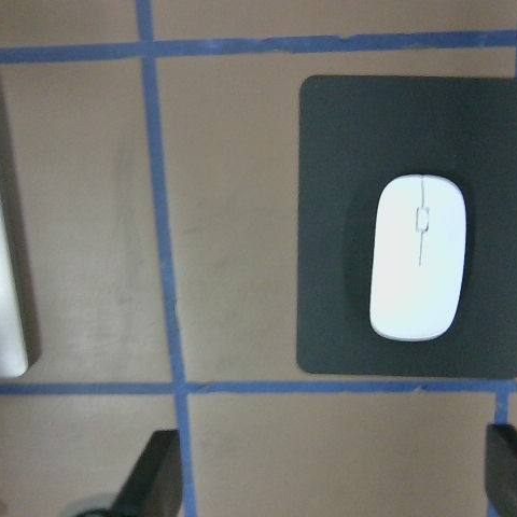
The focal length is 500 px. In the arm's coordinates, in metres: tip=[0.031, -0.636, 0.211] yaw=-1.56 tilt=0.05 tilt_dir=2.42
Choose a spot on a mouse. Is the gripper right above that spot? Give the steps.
Mouse: pixel (418, 257)
Where the gripper would land: (320, 297)
Gap right in the image ≈ 0.063 m
Gap up in the image ≈ 0.031 m
Image right, in the arm's axes = (cos(yaw), sin(yaw)) = (cos(-1.56), sin(-1.56)) = (0.011, -1.000)
Image up, in the arm's axes = (-sin(yaw), cos(yaw)) = (1.000, 0.011)
Move = gap right × image right + gap up × image up = 0.063 × (0.011, -1.000) + 0.031 × (1.000, 0.011) = (0.032, -0.063) m
Goal = tip + move = (0.031, -0.636) + (0.032, -0.063) = (0.063, -0.699) m
Length of the move = √(0.032² + (-0.063)²) = 0.071 m
Lined up (within 0.02 m)? 0.071 ≥ 0.02, so no
